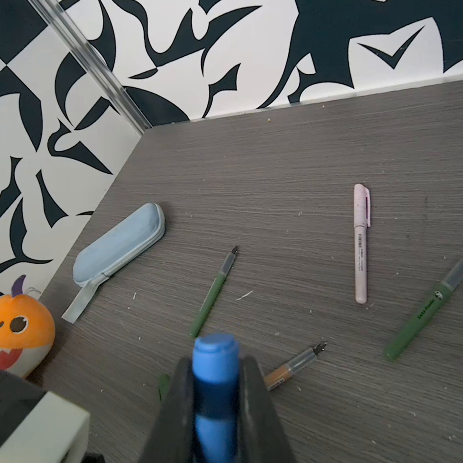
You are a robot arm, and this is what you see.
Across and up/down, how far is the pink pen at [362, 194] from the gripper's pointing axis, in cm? right 16.9cm; down 9.1cm
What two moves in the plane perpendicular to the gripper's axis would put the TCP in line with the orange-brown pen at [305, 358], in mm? right 82mm; down 191mm
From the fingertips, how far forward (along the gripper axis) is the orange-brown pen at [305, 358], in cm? 15.0cm
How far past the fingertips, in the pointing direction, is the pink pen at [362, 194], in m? 0.282m
